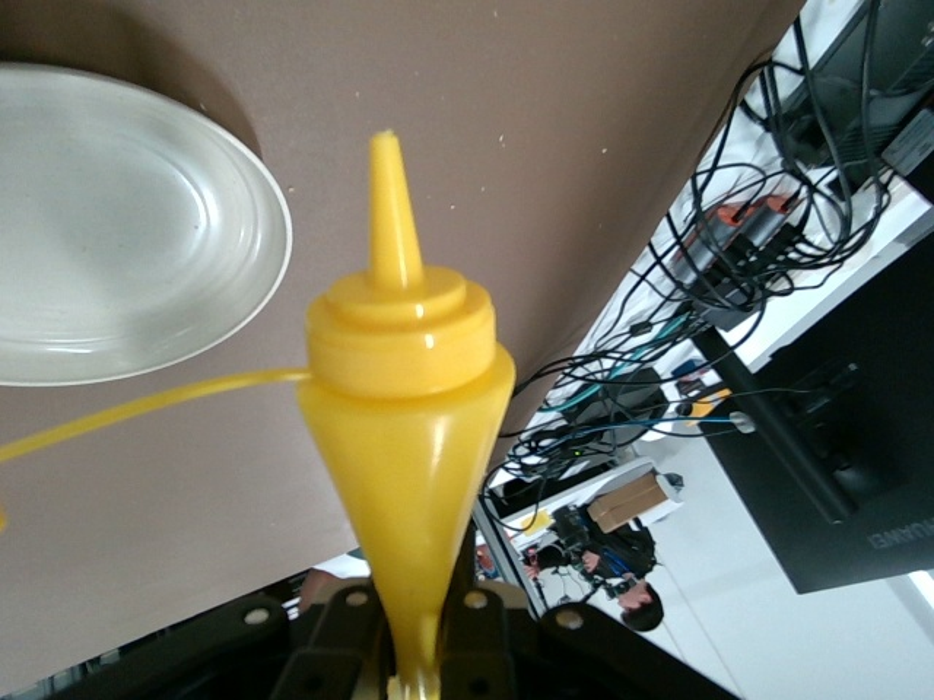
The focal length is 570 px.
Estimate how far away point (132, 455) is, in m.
0.472
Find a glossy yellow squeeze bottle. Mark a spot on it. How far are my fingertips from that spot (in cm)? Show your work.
Where the fingertips would meet: at (433, 557), depth ≈ 16.4 cm
Glossy yellow squeeze bottle: at (403, 400), depth ≈ 10.5 cm
Forward = object depth - fingertip depth = 10.5 - 16.4 = -5.9 cm
Right of the fingertips ≈ -0.2 cm
Down from the fingertips ≈ -5.1 cm
Distance = sqrt(forward^2 + right^2 + down^2) = sqrt((-5.9)^2 + (-0.2)^2 + (-5.1)^2) = 7.8 cm
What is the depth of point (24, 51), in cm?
21.1
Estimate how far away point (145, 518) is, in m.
0.578
